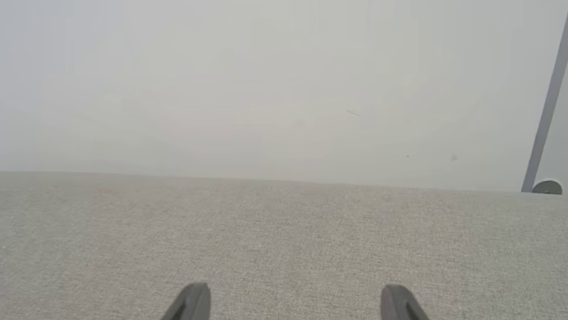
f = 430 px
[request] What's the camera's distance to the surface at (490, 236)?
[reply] About 36.1 centimetres
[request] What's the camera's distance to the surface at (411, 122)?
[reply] About 63.2 centimetres
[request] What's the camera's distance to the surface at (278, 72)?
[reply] About 64.4 centimetres
